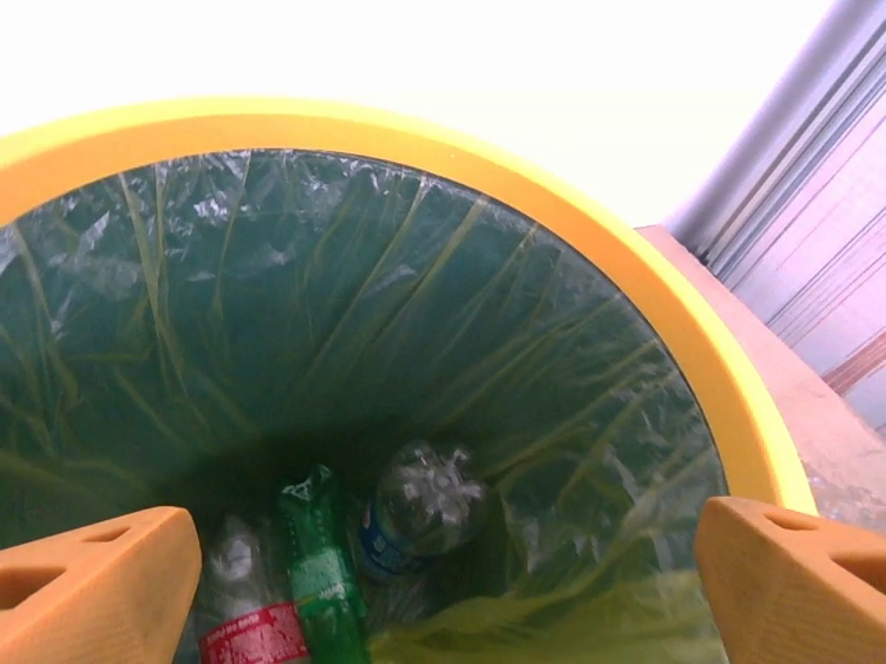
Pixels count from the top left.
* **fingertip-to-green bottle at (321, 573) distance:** 10.7 inches.
